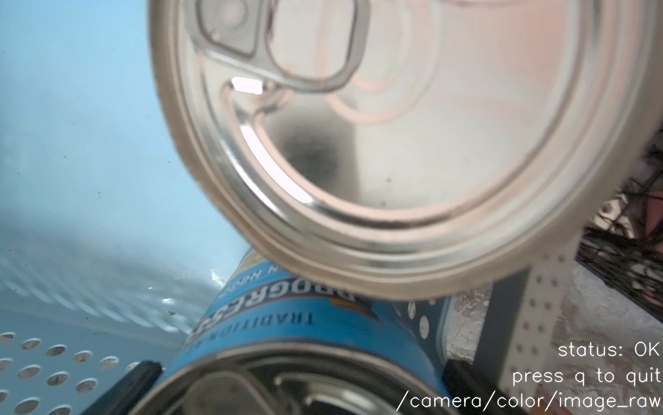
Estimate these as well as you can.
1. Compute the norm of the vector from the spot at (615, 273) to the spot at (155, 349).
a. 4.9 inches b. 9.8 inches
b
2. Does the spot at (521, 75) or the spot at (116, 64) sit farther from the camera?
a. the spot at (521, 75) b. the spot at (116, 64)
b
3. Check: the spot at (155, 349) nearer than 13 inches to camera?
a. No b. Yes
b
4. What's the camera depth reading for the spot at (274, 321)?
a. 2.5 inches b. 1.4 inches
a
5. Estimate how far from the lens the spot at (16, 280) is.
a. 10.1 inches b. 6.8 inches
b
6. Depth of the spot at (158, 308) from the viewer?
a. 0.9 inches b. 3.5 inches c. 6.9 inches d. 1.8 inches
c
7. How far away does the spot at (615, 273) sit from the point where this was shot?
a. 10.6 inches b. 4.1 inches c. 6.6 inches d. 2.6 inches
c
